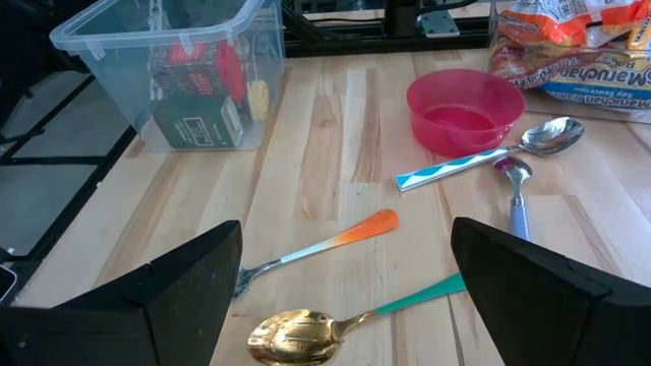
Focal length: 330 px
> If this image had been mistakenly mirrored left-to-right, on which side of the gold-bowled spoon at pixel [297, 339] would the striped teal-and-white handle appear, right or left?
left
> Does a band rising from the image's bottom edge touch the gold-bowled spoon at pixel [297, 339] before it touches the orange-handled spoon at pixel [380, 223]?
yes
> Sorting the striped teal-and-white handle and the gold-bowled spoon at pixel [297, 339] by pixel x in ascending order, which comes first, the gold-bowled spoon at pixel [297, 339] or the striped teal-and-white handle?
the gold-bowled spoon
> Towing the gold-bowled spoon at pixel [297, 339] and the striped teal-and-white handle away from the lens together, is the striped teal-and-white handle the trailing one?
no
